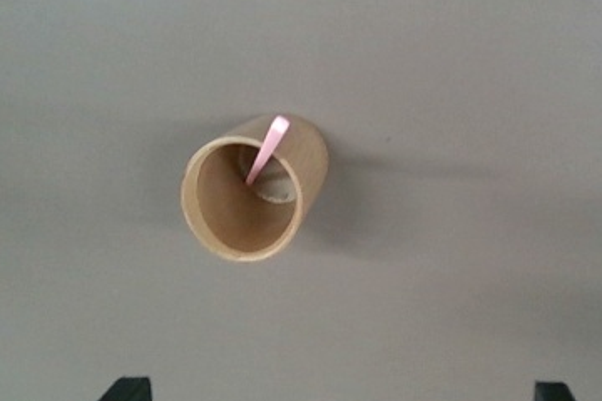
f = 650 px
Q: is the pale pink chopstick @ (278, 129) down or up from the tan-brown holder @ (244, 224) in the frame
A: up
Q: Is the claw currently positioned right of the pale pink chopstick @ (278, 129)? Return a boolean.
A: true
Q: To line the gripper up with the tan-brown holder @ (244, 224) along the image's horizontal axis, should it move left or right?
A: left
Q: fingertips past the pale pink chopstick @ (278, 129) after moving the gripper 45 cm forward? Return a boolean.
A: true
